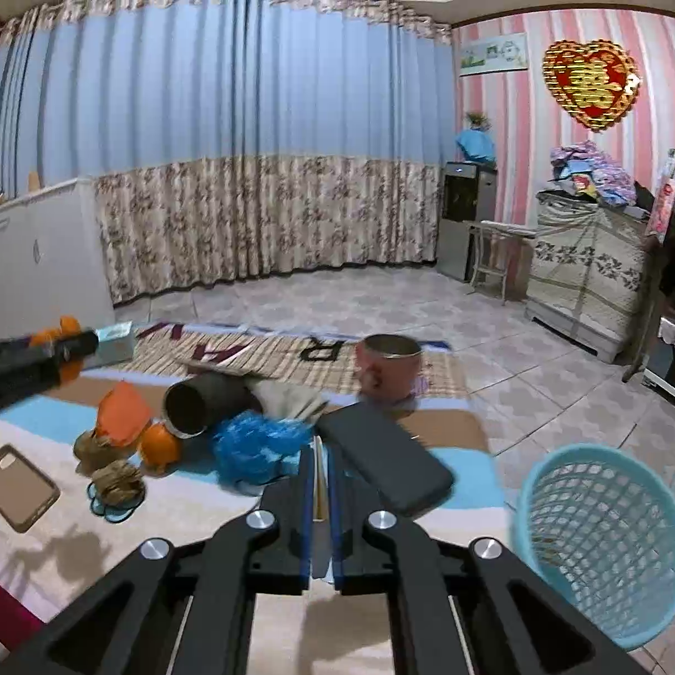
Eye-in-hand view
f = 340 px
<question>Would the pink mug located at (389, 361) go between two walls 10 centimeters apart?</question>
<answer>yes</answer>
